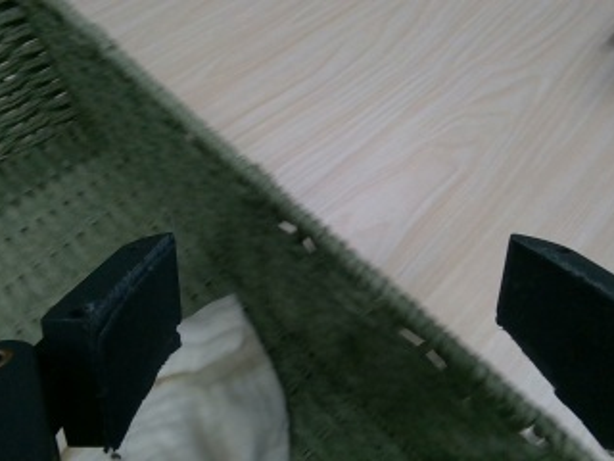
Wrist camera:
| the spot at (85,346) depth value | 6.3 cm |
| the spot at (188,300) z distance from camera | 23.7 cm |
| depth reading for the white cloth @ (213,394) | 19.4 cm |
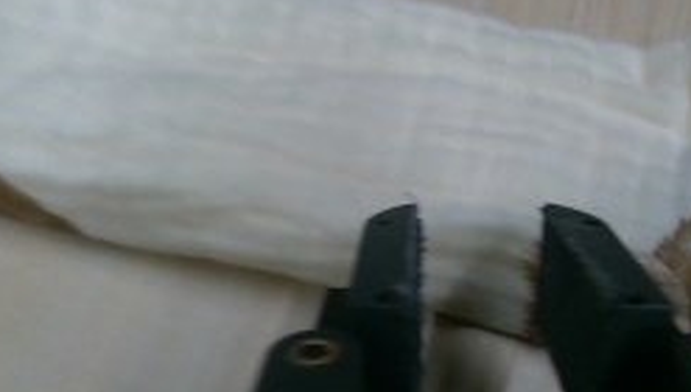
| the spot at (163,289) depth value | 13.2 cm |
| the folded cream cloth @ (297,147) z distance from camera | 12.5 cm |
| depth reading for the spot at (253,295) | 12.9 cm |
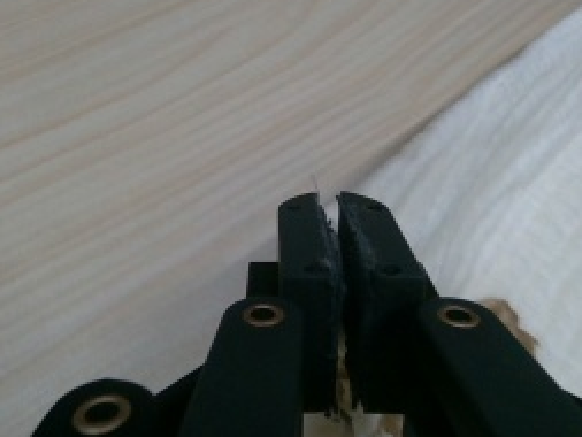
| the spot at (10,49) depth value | 20.9 cm |
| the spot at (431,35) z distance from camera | 23.0 cm |
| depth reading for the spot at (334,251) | 9.4 cm |
